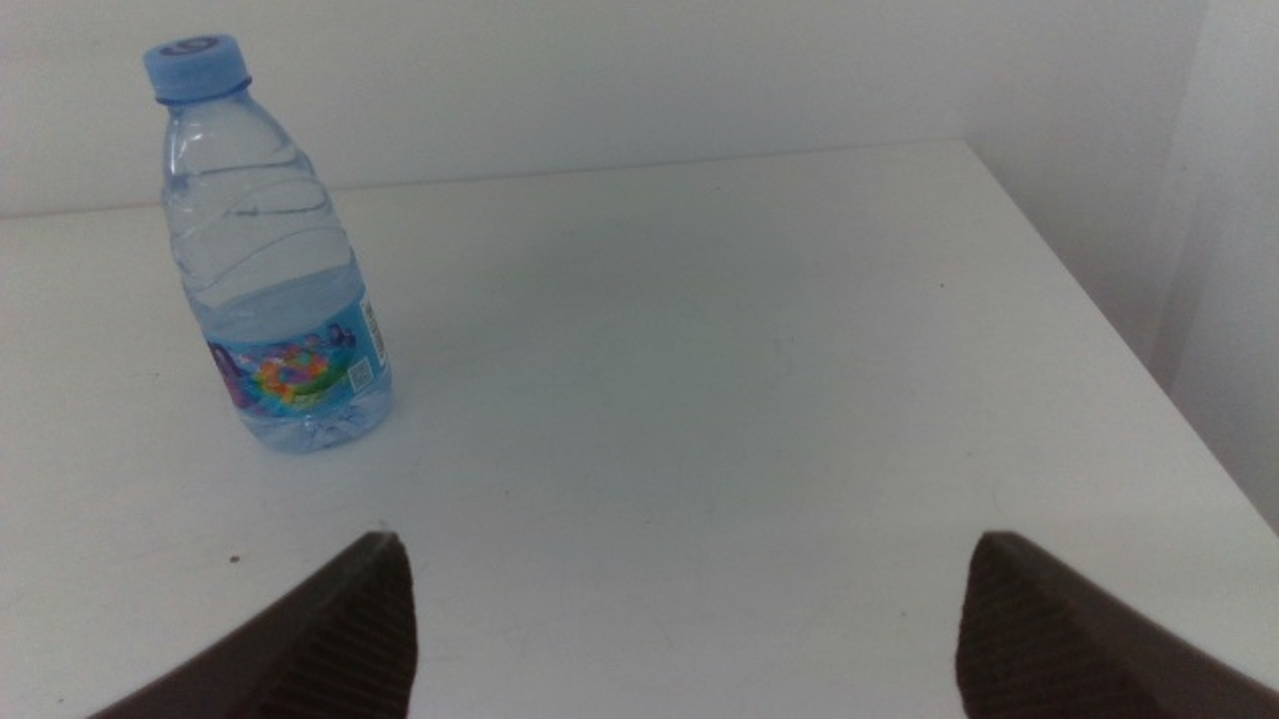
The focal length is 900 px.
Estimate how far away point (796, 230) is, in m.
0.524
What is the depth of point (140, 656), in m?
0.300
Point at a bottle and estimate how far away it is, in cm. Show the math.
Pixel: (272, 282)
Edge pixels: (191, 39), (327, 446)
Span in pixels = sqrt((327 - 191)^2 + (446 - 39)^2) = 429 px
Physical span ≈ 16.2 cm
Distance = focal length * physical span / span in pixels = 900 * 16.2 / 429 = 34.0 cm
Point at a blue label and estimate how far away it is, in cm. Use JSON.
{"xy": [294, 376], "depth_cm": 35.6}
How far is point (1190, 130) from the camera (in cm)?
59.9
